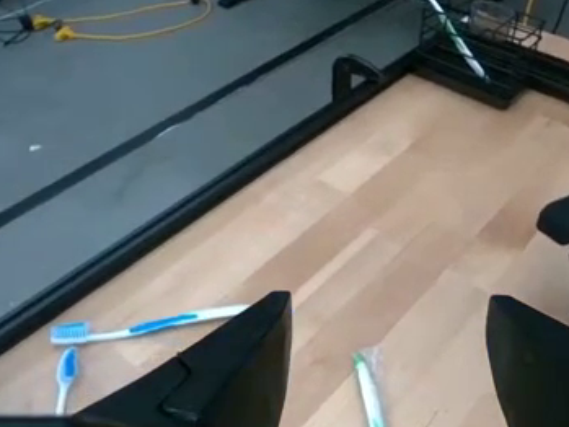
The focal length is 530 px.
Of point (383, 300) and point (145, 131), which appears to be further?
point (145, 131)

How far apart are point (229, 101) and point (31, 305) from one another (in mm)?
1851

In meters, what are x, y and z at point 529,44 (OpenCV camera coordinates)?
(0.380, -0.263, 0.786)

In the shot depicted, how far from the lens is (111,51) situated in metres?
2.623

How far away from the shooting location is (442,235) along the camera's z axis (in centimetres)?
53.7

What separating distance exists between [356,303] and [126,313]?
211 mm

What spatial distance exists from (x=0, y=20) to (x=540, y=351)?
3365mm

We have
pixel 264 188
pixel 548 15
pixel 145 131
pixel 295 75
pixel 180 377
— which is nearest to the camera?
pixel 180 377

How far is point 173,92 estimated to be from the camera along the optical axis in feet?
7.659

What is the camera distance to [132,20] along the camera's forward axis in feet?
9.369

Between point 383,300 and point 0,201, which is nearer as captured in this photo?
point 383,300

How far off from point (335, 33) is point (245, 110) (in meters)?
0.761

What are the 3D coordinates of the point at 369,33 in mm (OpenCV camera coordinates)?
(428, -902, 2624)

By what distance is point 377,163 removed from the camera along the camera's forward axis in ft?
2.051

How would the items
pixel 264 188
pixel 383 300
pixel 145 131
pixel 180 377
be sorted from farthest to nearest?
pixel 145 131 > pixel 264 188 > pixel 383 300 > pixel 180 377

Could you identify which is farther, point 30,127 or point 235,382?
point 30,127

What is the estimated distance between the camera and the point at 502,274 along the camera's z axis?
1.627ft

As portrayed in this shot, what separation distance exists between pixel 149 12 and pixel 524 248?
280.8 cm

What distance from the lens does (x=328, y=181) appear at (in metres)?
0.609

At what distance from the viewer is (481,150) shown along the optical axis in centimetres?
63.1

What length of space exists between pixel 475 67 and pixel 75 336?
0.595 metres

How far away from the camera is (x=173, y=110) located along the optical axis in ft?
7.354

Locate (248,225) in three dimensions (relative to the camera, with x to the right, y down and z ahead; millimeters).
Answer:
(-36, 13, 565)
